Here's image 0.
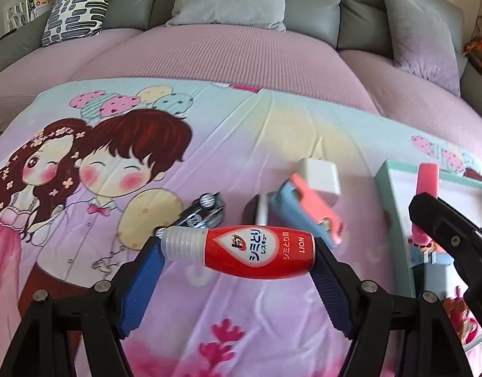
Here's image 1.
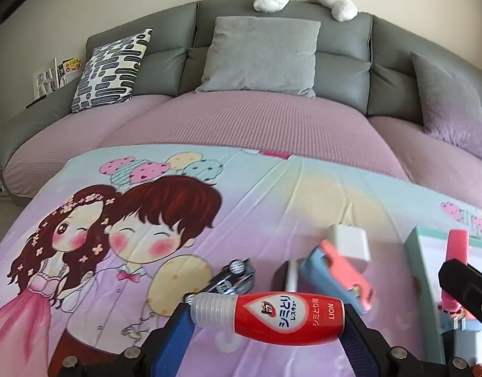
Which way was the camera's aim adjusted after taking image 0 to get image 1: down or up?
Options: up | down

up

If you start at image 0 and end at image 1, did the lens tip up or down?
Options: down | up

up

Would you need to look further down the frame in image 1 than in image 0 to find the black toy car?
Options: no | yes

yes

